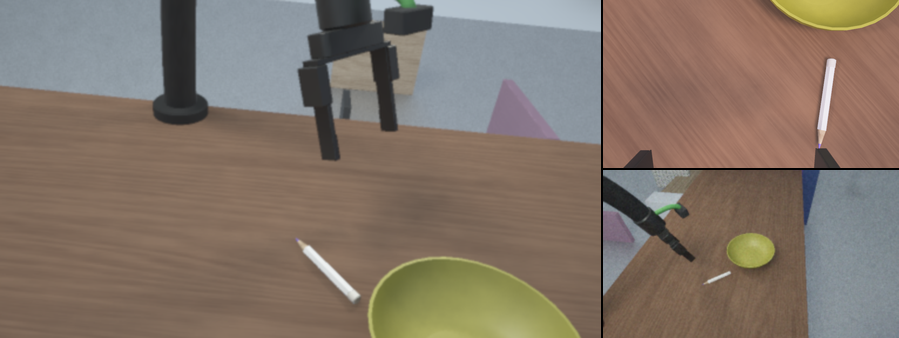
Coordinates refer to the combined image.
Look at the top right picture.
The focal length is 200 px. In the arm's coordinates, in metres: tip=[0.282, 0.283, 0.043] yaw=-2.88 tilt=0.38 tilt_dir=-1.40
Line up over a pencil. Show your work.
Pencil: pixel (825, 99)
Where the gripper would land: (737, 142)
Offset right in the picture ≈ 0.106 m
Offset up in the picture ≈ 0.049 m
Picture right, in the arm's axes = (cos(yaw), sin(yaw)) = (cos(-2.88), sin(-2.88)) = (-0.966, -0.259)
Picture up, in the arm's axes = (-sin(yaw), cos(yaw)) = (0.259, -0.966)
Move = offset right × picture right + offset up × picture up = 0.106 × (-0.966, -0.259) + 0.049 × (0.259, -0.966) = (-0.090, -0.075) m
Target = tip + move = (0.282, 0.283) + (-0.090, -0.075) = (0.192, 0.208) m
Distance to move = √((-0.090)² + (-0.075)²) = 0.117 m
Lined up before moving (within 0.02 m)? 0.117 ≥ 0.02, so no
